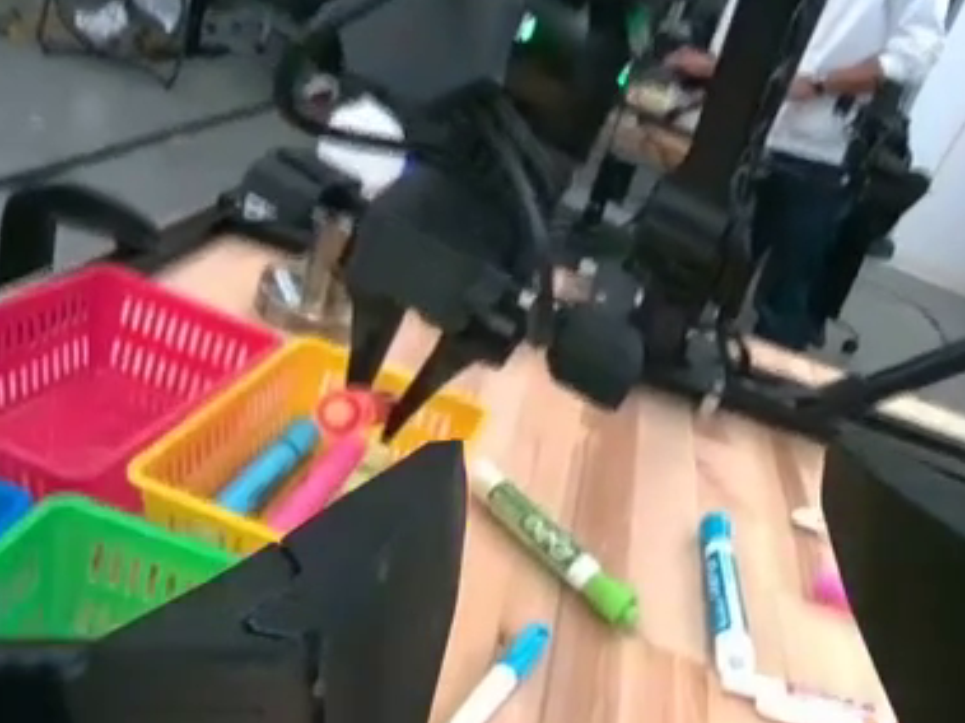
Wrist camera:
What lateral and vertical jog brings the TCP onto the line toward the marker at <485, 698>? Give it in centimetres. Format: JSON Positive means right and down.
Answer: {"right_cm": -4.9, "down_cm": 19.9}
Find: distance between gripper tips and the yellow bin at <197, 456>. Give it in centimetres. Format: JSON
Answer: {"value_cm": 31.0}
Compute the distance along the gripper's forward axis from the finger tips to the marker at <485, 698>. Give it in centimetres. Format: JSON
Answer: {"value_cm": 17.0}
